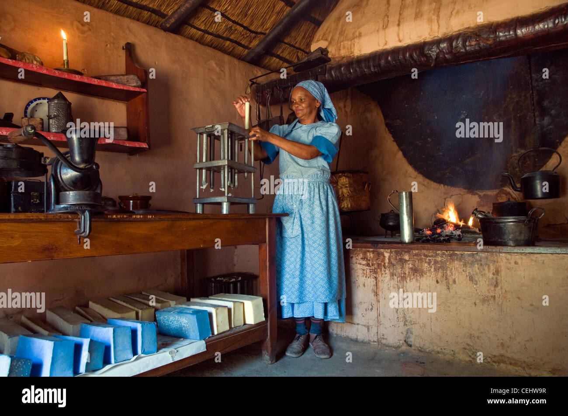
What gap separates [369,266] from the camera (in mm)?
3168

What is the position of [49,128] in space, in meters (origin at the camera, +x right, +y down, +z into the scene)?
(-1.56, -0.53, 2.57)

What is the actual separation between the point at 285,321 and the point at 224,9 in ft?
10.0

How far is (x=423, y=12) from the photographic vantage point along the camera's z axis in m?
3.77

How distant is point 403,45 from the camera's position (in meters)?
3.85

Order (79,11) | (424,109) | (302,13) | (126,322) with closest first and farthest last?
(126,322), (79,11), (302,13), (424,109)

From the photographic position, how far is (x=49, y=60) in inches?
110

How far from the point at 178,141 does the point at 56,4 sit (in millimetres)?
1368

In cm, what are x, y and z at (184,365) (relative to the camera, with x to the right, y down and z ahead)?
(-53, 84, 205)

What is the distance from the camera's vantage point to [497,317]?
2.62 m

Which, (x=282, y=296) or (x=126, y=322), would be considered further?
(x=282, y=296)

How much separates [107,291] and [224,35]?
2725mm

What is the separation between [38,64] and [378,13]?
3296 mm

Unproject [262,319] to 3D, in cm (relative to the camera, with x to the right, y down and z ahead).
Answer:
(-14, 76, 262)

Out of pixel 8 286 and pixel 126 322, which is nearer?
pixel 126 322

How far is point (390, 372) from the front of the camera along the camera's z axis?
8.52 feet

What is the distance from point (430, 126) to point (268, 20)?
257cm

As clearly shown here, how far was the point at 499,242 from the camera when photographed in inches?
107

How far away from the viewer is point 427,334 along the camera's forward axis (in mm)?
2887

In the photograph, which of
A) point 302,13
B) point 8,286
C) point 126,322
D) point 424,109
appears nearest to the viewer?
point 126,322

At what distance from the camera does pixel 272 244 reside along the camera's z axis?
2668 mm

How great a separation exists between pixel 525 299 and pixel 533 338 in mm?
251

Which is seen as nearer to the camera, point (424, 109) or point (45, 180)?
point (45, 180)
